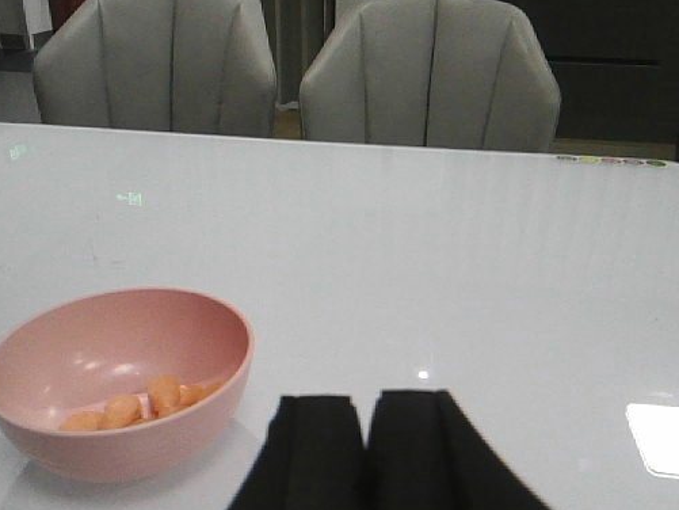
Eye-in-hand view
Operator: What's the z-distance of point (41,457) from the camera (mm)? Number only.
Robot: 306
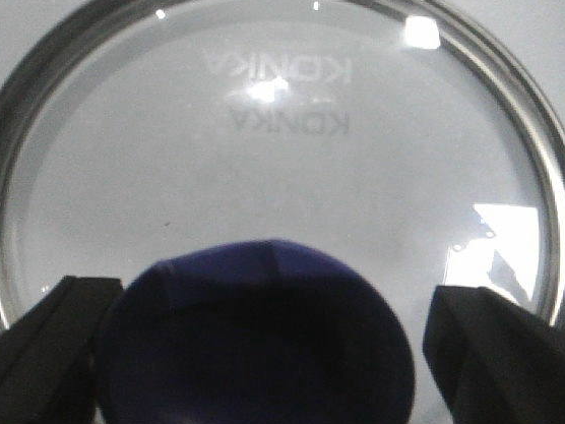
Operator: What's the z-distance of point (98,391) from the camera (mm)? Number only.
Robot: 94
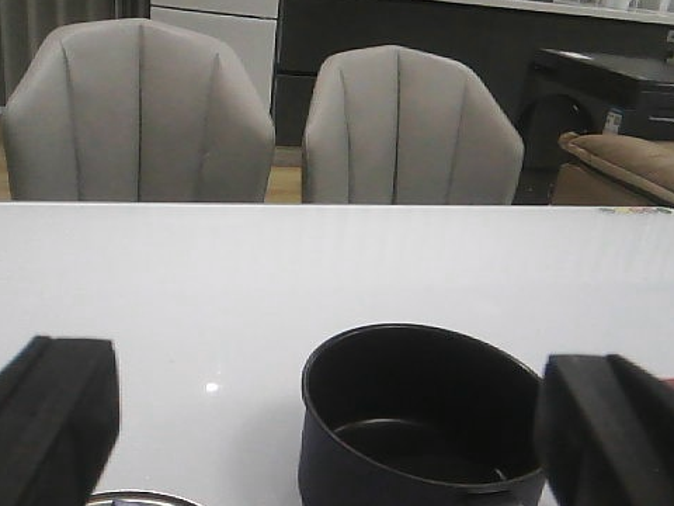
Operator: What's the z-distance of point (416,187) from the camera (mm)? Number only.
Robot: 1467
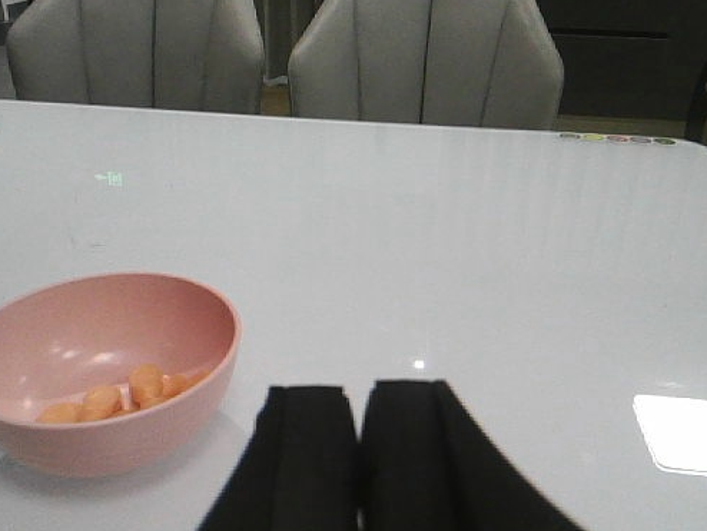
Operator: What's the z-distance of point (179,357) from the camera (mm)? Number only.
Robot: 395
